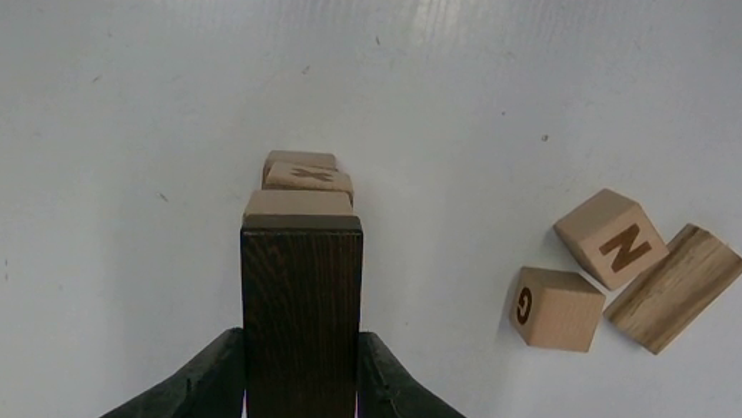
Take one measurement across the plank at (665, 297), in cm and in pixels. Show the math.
Real span ≈ 6.0 cm
Opposite edges: (627, 336), (721, 242)
Apparent span = √((721 - 627)² + (336 - 242)²) = 133 px
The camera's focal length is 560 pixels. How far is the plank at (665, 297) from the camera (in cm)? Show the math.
Distance from the camera = focal length · real span / apparent span = 560 · 6.0 / 133 = 25.3 cm
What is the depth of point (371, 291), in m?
0.28
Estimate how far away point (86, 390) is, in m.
0.30
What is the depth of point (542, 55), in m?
0.24
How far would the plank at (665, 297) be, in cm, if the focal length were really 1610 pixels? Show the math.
Distance from the camera = focal length · real span / apparent span = 1610 · 6.0 / 133 = 72.6 cm
